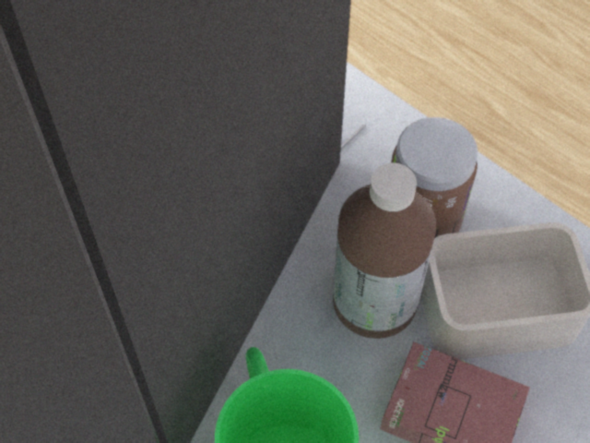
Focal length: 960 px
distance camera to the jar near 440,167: 0.723 m
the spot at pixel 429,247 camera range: 0.667 m
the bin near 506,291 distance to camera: 0.781 m
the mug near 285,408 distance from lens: 0.690 m
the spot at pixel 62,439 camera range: 0.573 m
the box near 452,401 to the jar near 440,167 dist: 0.174 m
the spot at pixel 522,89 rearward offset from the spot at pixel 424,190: 1.191 m
